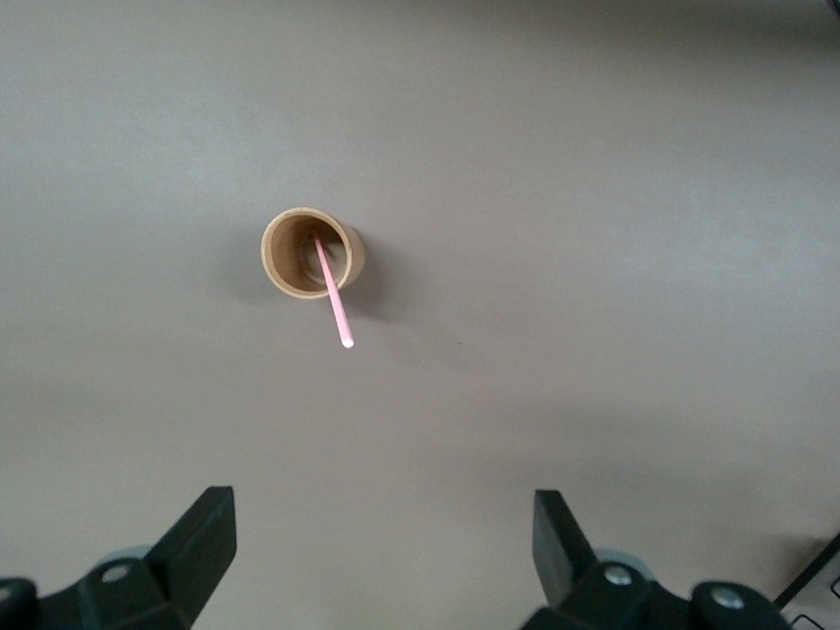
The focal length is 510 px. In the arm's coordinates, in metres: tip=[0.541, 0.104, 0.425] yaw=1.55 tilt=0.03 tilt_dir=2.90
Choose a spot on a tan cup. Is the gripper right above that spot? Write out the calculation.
Tan cup: at (290, 256)
Where the gripper would land: (407, 338)
Offset right in the image ≈ -0.121 m
Offset up in the image ≈ 0.094 m
Image right, in the arm's axes = (cos(yaw), sin(yaw)) = (cos(1.55), sin(1.55)) = (0.021, 1.000)
Image up, in the arm's axes = (-sin(yaw), cos(yaw)) = (-1.000, 0.021)
Move = offset right × image right + offset up × image up = -0.121 × (0.021, 1.000) + 0.094 × (-1.000, 0.021) = (-0.097, -0.119) m
Goal = tip + move = (0.541, 0.104) + (-0.097, -0.119) = (0.444, -0.015) m
Length of the move = √((-0.097)² + (-0.119)²) = 0.154 m
Lined up (within 0.02 m)? 0.154 ≥ 0.02, so no
